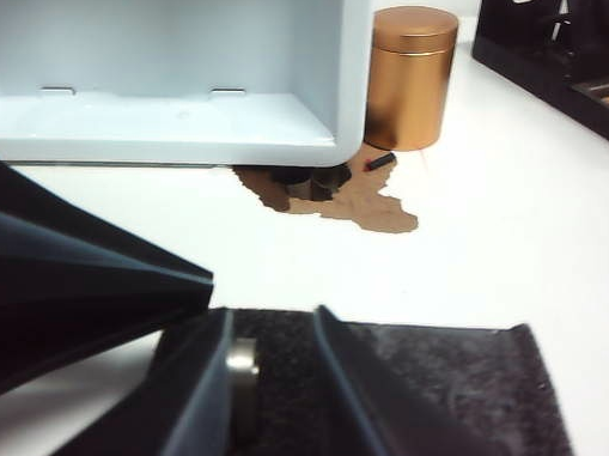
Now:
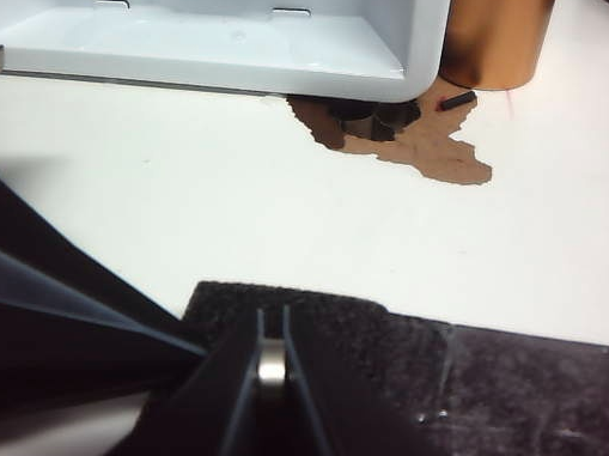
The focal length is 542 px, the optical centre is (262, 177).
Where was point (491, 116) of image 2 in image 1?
[410, 173]
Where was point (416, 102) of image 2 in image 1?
[347, 165]
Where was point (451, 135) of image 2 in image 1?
[380, 192]
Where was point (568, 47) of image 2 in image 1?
[466, 110]
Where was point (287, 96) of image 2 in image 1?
[233, 167]
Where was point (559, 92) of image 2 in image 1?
[463, 149]
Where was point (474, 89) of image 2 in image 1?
[393, 150]
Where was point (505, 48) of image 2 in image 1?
[415, 115]
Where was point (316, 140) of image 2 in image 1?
[264, 204]
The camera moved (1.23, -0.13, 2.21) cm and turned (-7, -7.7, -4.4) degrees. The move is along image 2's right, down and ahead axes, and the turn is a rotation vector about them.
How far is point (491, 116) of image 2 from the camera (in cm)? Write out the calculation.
Same point in image 1: (410, 173)
Lens distortion: small
Without the rotation = (410, 173) rotated by (7, 7.7, 4.4) degrees = (496, 120)
Parallax in x = 496 - 491 = 5 px, too small to triangulate
Depth by eye ~ 23.7 cm
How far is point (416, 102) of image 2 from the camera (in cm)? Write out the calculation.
Same point in image 1: (347, 165)
Lens distortion: small
Without the rotation = (347, 165) rotated by (7, 7.7, 4.4) degrees = (428, 107)
Parallax in x = 428 - 416 = 12 px
Pixels from centre = 428 - 262 = 166 px
Depth = (focal length * move right - pixels from centre * move ahead) / parallax = (542 * 1.23 - 166 * 2.21) / 12 = (666.66 - 366.86) / 12 = 299.8 / 12 = 25.0 cm
